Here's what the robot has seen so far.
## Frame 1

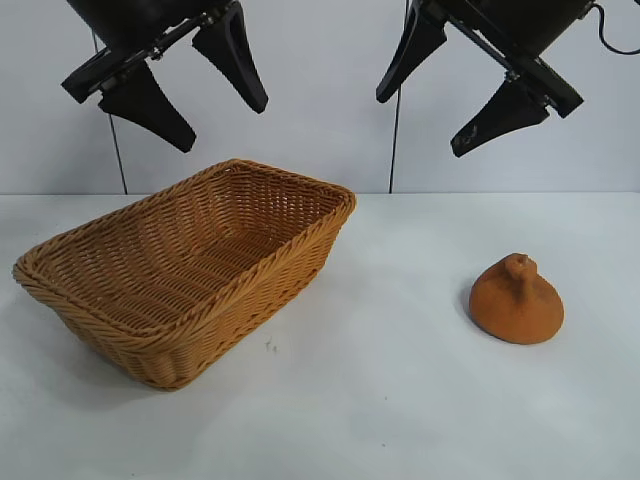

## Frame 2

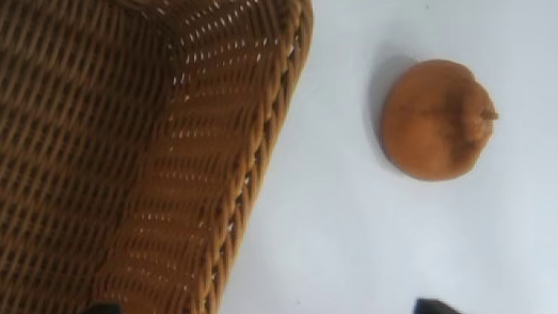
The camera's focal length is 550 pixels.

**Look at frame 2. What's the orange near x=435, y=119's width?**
8.0 cm

